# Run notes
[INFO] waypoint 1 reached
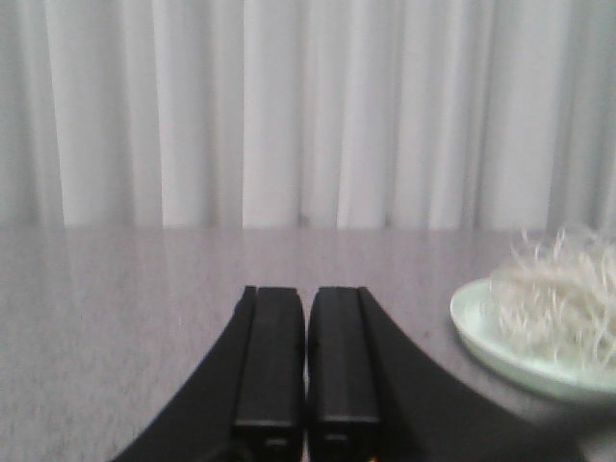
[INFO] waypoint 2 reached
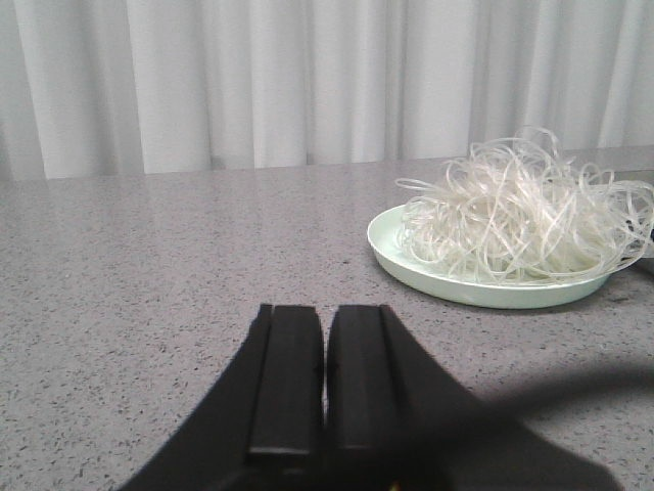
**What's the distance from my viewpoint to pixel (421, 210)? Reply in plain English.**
Along the camera's viewing axis, pixel (421, 210) is 40.4 cm out.

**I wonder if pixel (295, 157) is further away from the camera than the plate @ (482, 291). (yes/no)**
Yes

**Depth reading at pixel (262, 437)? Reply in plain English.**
In camera coordinates, pixel (262, 437) has a depth of 7.2 cm.

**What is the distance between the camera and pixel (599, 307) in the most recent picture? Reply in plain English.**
The depth of pixel (599, 307) in the most recent picture is 32.6 cm.

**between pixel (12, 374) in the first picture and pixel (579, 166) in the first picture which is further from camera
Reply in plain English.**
Checking pixel (12, 374) in the first picture against pixel (579, 166) in the first picture, the farther from the camera turns out to be pixel (579, 166) in the first picture.

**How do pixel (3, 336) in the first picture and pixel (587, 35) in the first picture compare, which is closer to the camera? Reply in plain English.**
The nearer to the camera, of pixel (3, 336) in the first picture and pixel (587, 35) in the first picture, is pixel (3, 336) in the first picture.

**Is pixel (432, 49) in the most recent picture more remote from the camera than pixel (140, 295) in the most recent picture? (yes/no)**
Yes

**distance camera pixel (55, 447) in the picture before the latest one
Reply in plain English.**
The z-distance from the camera to pixel (55, 447) in the picture before the latest one is 26.2 cm.

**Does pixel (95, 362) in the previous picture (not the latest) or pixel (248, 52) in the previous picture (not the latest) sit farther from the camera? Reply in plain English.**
Between pixel (248, 52) in the previous picture (not the latest) and pixel (95, 362) in the previous picture (not the latest), the one that lies farther from the camera is pixel (248, 52) in the previous picture (not the latest).

